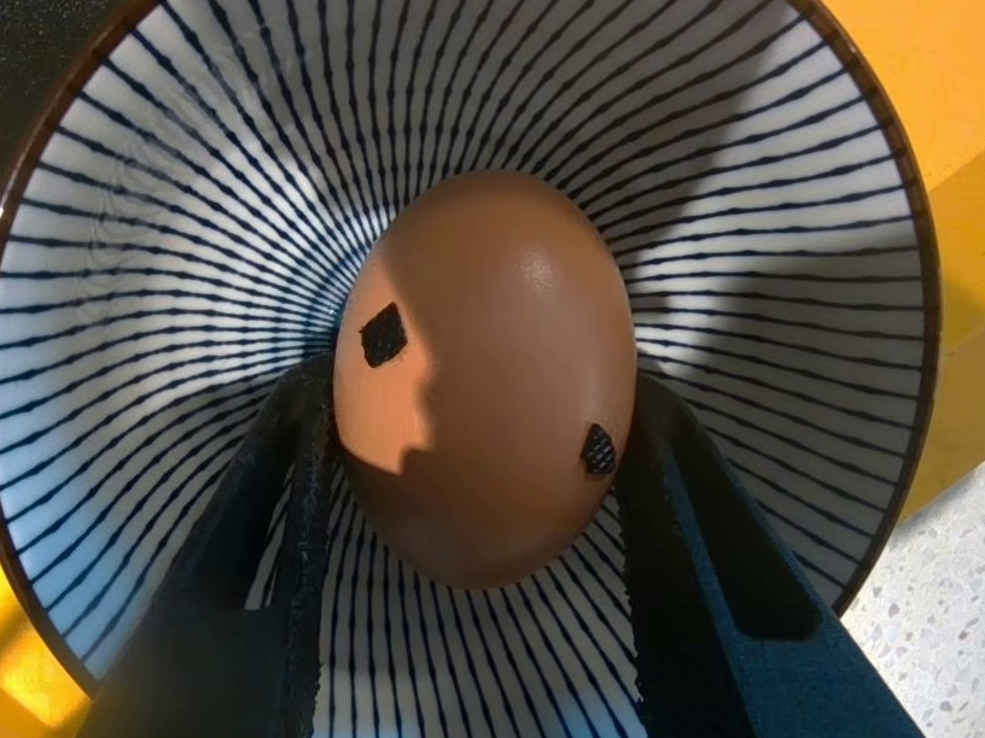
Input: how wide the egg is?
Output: Just about 3.8 cm.
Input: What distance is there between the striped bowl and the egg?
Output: 5.0 cm or so.
